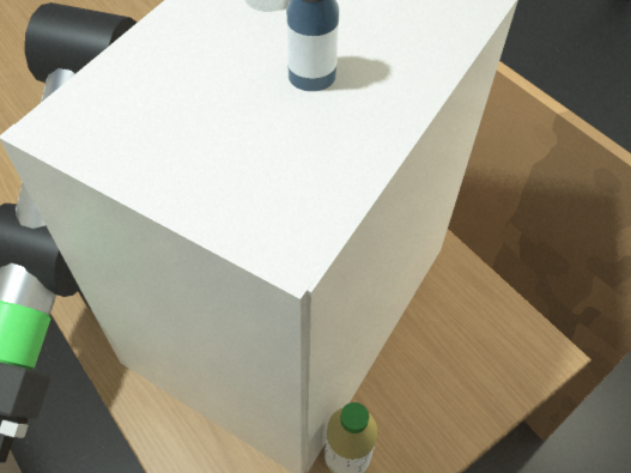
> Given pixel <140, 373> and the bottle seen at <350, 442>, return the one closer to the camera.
The bottle seen at <350, 442> is nearer the lens.
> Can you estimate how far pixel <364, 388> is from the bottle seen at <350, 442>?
roughly 168 millimetres
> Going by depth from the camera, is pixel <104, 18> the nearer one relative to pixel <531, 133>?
Yes.
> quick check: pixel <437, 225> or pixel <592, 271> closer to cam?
Pixel <437, 225> is the nearer one.
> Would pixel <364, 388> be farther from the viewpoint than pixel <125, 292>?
Yes.
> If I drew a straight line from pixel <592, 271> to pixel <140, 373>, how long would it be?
~764 millimetres
